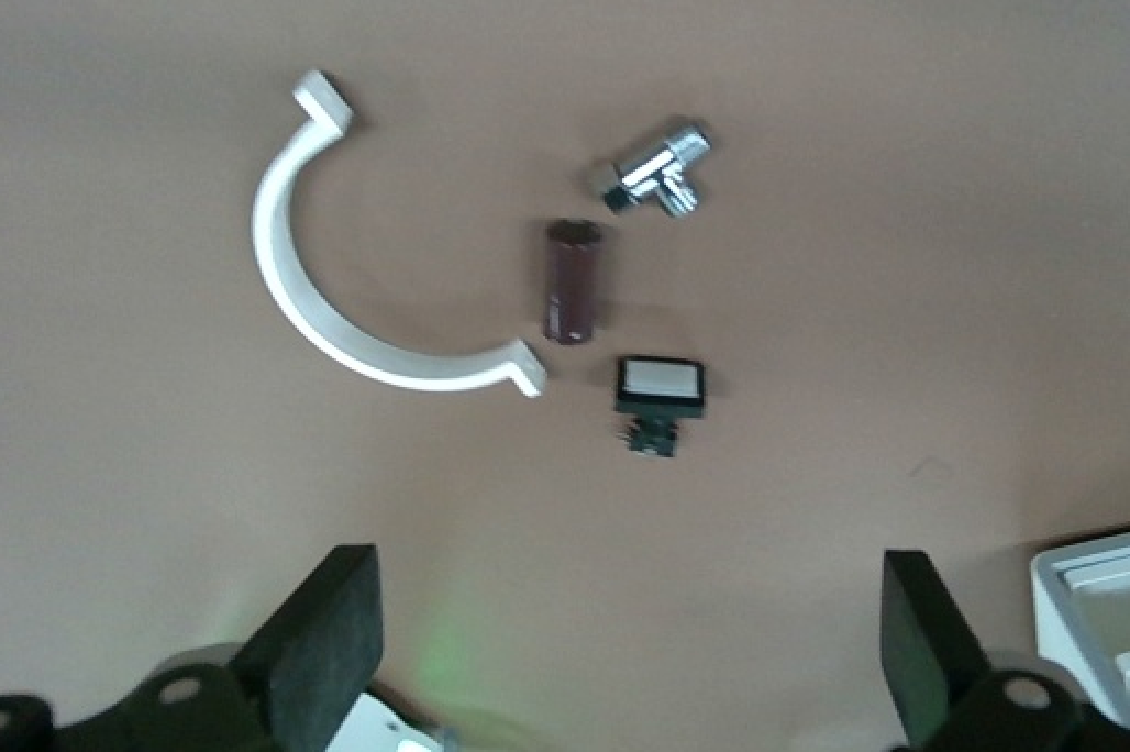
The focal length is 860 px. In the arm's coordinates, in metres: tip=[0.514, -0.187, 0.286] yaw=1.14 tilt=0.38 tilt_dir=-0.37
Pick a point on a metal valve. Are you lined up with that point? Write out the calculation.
Metal valve: at (658, 168)
Going straight down, the gripper lands at: (645, 135)
Error right in the picture ≈ 0.006 m
Error up in the picture ≈ -0.010 m
Picture right, in the arm's axes = (cos(yaw), sin(yaw)) = (cos(1.14), sin(1.14)) = (0.418, 0.909)
Picture up, in the arm's axes = (-sin(yaw), cos(yaw)) = (-0.909, 0.418)
Move = error right * picture right + error up * picture up = 0.006 * (0.418, 0.909) + (-0.010) * (-0.909, 0.418) = (0.012, 0.001) m
Goal = tip + move = (0.514, -0.187) + (0.012, 0.001) = (0.526, -0.186) m
Length of the move = sqrt(0.012^2 + 0.001^2) = 0.012 m
Lined up (within 0.02 m)? 0.012 < 0.02, so yes
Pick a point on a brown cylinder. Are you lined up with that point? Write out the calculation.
Brown cylinder: at (572, 282)
Going straight down, the gripper lands at: (645, 135)
Error right in the picture ≈ -0.039 m
Error up in the picture ≈ -0.070 m
Picture right, in the arm's axes = (cos(yaw), sin(yaw)) = (cos(1.14), sin(1.14)) = (0.418, 0.909)
Picture up, in the arm's axes = (-sin(yaw), cos(yaw)) = (-0.909, 0.418)
Move = error right * picture right + error up * picture up = -0.039 * (0.418, 0.909) + (-0.070) * (-0.909, 0.418) = (0.047, -0.065) m
Goal = tip + move = (0.514, -0.187) + (0.047, -0.065) = (0.561, -0.252) m
Length of the move = sqrt(0.047^2 + (-0.065)^2) = 0.080 m
Lined up (within 0.02 m)? 0.080 >= 0.02, so no
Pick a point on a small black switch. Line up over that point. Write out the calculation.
Small black switch: at (658, 390)
Going straight down, the gripper lands at: (645, 135)
Error right in the picture ≈ 0.002 m
Error up in the picture ≈ -0.138 m
Picture right, in the arm's axes = (cos(yaw), sin(yaw)) = (cos(1.14), sin(1.14)) = (0.418, 0.909)
Picture up, in the arm's axes = (-sin(yaw), cos(yaw)) = (-0.909, 0.418)
Move = error right * picture right + error up * picture up = 0.002 * (0.418, 0.909) + (-0.138) * (-0.909, 0.418) = (0.126, -0.056) m
Goal = tip + move = (0.514, -0.187) + (0.126, -0.056) = (0.640, -0.243) m
Length of the move = sqrt(0.126^2 + (-0.056)^2) = 0.138 m
Lined up before moving (within 0.02 m)? 0.138 >= 0.02, so no
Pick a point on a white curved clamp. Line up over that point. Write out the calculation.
White curved clamp: at (319, 324)
Going straight down, the gripper lands at: (645, 135)
Error right in the picture ≈ -0.179 m
Error up in the picture ≈ -0.095 m
Picture right, in the arm's axes = (cos(yaw), sin(yaw)) = (cos(1.14), sin(1.14)) = (0.418, 0.909)
Picture up, in the arm's axes = (-sin(yaw), cos(yaw)) = (-0.909, 0.418)
Move = error right * picture right + error up * picture up = -0.179 * (0.418, 0.909) + (-0.095) * (-0.909, 0.418) = (0.012, -0.202) m
Goal = tip + move = (0.514, -0.187) + (0.012, -0.202) = (0.526, -0.389) m
Length of the move = sqrt(0.012^2 + (-0.202)^2) = 0.202 m
Lined up before moving (within 0.02 m)? 0.202 >= 0.02, so no
